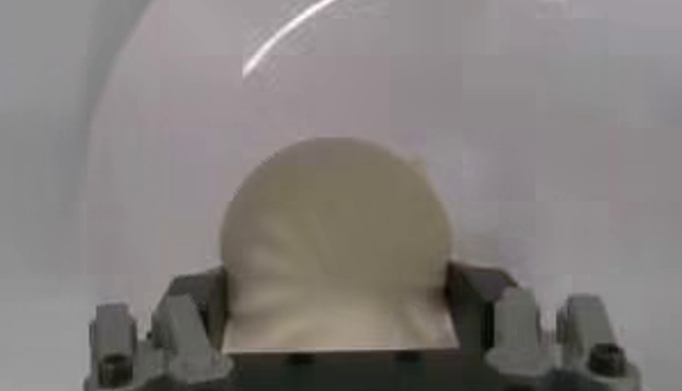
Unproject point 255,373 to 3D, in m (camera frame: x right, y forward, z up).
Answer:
(-0.019, 0.166, -0.038)

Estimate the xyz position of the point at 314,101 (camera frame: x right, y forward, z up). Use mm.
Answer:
(-12, 332, 42)

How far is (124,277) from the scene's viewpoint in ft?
1.055

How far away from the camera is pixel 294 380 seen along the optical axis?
163mm

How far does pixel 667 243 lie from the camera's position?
1.154 feet

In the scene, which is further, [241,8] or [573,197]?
[573,197]

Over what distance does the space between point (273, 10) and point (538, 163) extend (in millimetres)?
138

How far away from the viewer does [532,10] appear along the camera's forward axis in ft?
1.088

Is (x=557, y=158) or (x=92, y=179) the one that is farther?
(x=557, y=158)

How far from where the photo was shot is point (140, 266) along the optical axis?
1.062ft

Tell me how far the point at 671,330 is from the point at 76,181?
0.278 meters

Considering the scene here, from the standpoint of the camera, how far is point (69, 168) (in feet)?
1.088

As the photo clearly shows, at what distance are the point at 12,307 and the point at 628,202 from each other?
28.1 centimetres

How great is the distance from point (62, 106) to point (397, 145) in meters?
0.150

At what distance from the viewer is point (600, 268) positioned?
35.2 centimetres

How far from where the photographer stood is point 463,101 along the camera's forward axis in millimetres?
338

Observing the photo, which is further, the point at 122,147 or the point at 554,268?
the point at 554,268

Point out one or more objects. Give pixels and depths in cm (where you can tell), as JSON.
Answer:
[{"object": "baozi", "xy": [337, 238]}, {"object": "plate", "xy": [591, 149], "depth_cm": 34.5}]
